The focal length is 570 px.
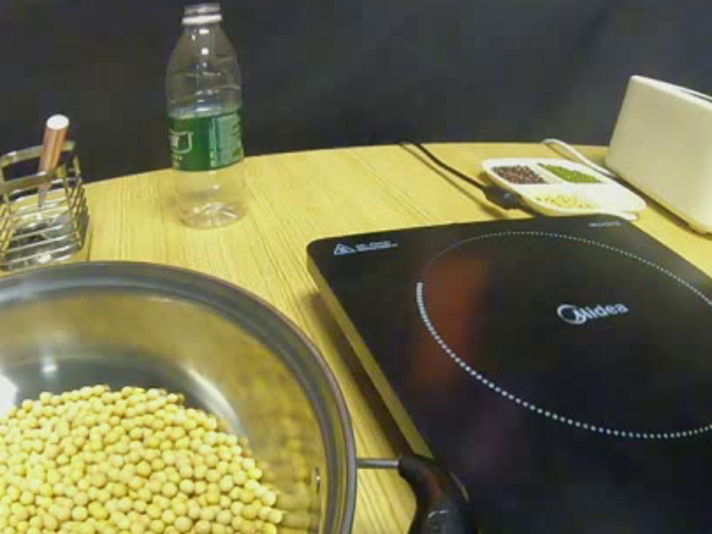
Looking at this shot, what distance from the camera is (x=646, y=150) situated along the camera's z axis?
588 millimetres

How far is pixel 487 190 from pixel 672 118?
0.813ft

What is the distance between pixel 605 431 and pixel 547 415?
2.7cm

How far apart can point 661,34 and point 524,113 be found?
31.1cm

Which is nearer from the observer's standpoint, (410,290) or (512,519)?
(512,519)

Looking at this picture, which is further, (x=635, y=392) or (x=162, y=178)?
(x=162, y=178)

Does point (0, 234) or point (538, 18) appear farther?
point (538, 18)

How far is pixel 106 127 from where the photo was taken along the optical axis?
0.641 meters

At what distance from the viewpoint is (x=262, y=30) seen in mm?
636

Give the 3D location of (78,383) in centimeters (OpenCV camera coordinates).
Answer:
(-14.6, 6.1, 26.3)

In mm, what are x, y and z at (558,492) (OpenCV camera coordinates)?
(76, 93, 184)

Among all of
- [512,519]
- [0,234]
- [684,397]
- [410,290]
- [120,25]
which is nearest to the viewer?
[512,519]

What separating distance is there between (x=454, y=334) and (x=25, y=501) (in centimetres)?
22.2

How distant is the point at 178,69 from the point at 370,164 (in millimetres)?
277

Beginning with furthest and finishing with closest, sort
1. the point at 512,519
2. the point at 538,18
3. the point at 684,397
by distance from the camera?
the point at 538,18 → the point at 684,397 → the point at 512,519

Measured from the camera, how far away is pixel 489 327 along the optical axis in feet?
0.904

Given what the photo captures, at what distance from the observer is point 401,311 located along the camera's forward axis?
0.932 ft

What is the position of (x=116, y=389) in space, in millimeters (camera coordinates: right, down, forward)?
(-123, 65, 263)

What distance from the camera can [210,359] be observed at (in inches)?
9.91

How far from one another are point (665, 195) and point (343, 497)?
0.568 m

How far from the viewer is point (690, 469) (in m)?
0.192

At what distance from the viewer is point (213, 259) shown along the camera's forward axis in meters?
0.432

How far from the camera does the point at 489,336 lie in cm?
26.9
